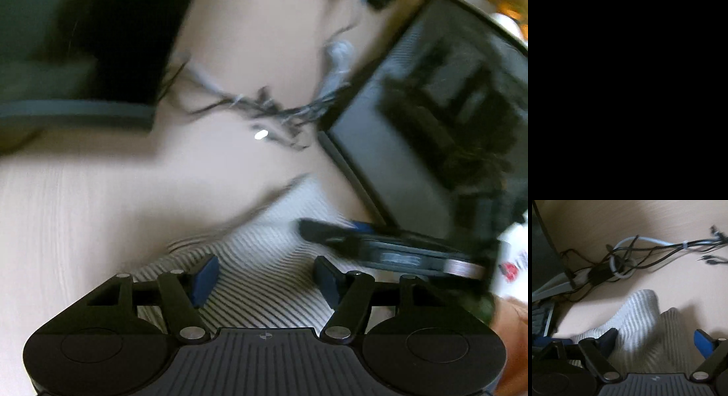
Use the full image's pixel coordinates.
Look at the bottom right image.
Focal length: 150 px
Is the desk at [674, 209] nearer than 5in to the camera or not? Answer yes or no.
No

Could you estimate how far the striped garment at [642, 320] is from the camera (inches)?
About 5.3in

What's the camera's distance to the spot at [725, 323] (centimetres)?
About 16.2cm

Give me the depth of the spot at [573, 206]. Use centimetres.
About 37.1cm

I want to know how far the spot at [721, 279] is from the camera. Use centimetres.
About 21.6cm

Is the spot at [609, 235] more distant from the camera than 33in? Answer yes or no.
No

